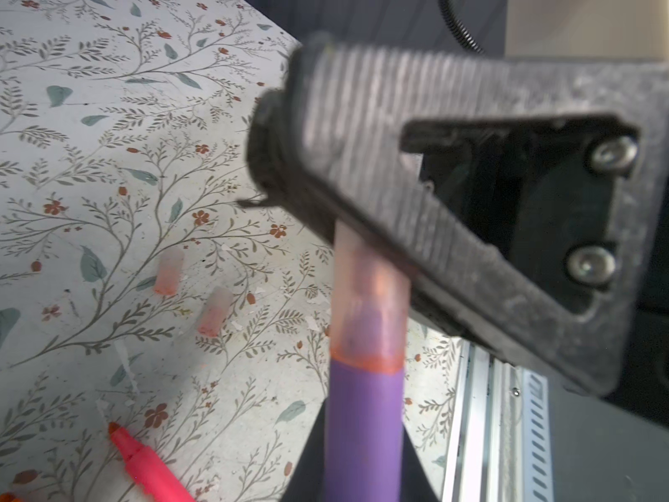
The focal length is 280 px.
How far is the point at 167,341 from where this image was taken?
9.07 inches

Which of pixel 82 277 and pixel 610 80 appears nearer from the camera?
pixel 610 80

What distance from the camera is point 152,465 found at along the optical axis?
0.18 m

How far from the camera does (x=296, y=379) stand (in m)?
0.25

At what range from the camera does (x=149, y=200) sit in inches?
11.09

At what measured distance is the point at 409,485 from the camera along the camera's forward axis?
0.205ft

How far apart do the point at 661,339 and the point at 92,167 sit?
37.8 cm

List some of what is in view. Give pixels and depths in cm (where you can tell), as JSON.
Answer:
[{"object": "pale pink pen cap", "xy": [368, 312]}, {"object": "purple pen", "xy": [365, 426], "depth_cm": 5.7}]

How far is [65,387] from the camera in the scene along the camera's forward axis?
19.9cm

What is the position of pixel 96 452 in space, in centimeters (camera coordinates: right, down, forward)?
(-14.8, 11.8, 18.9)

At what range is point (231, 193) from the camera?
318 millimetres

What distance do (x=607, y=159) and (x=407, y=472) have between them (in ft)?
0.25

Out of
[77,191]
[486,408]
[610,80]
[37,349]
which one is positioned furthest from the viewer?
[486,408]

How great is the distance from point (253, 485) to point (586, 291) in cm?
23.7

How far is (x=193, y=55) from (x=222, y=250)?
0.29 metres

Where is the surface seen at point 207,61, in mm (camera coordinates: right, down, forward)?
(-177, -249, 411)

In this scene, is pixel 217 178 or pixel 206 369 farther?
pixel 217 178

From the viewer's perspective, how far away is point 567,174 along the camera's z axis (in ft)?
0.19
